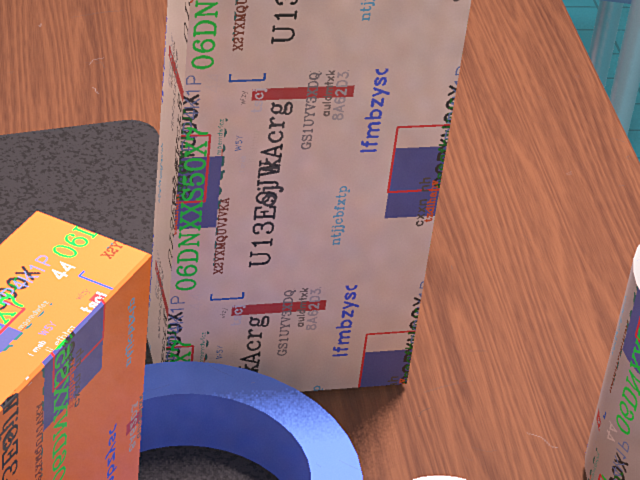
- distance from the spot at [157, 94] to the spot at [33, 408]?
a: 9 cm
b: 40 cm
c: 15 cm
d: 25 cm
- b: 40 cm
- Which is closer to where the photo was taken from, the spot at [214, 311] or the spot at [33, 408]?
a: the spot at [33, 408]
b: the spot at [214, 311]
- a: the spot at [33, 408]
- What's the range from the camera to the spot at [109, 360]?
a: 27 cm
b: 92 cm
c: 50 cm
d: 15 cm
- c: 50 cm
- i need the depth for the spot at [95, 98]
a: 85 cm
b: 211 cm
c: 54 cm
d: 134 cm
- a: 85 cm
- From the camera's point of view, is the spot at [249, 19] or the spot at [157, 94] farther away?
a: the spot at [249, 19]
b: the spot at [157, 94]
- b: the spot at [157, 94]
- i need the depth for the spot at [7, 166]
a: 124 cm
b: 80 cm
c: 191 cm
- b: 80 cm
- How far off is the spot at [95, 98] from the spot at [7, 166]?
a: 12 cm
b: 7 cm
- b: 7 cm
